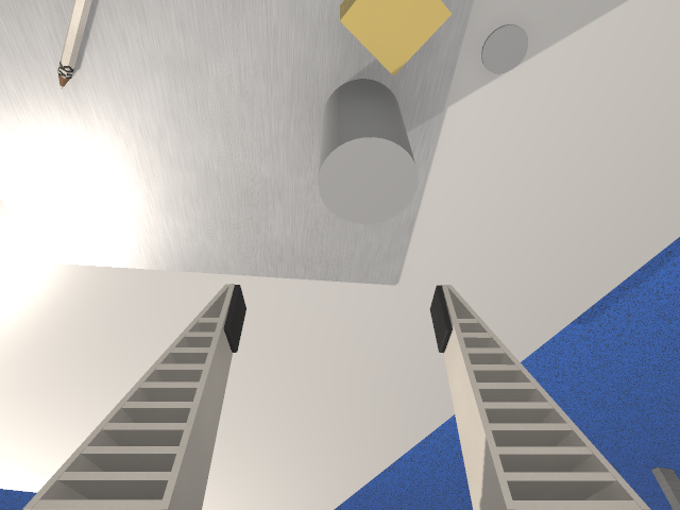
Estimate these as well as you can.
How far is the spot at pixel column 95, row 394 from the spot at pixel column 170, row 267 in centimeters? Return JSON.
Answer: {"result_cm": 27.6}
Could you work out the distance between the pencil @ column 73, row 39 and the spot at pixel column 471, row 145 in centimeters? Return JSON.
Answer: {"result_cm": 24.0}
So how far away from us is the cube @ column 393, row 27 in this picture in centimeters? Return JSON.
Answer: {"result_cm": 17.8}
